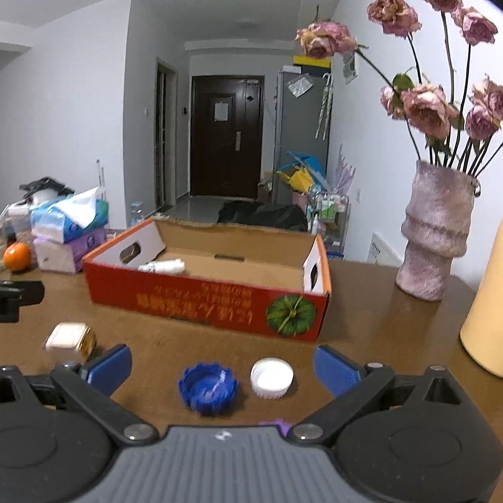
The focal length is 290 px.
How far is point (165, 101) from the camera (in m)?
3.42
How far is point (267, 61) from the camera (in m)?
3.52
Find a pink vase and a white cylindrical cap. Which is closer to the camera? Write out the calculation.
Pink vase: at (437, 222), depth: about 36.8 cm
White cylindrical cap: at (272, 376), depth: about 26.9 cm
Depths: 26.9 < 36.8
Closer: white cylindrical cap
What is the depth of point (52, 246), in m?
0.46
